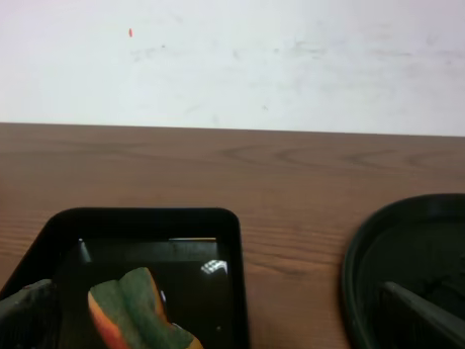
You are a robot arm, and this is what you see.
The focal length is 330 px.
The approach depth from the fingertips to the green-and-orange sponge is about 8.2 cm.
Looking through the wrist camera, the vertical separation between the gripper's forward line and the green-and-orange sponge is 12.3 cm down.
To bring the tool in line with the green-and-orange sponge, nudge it left.
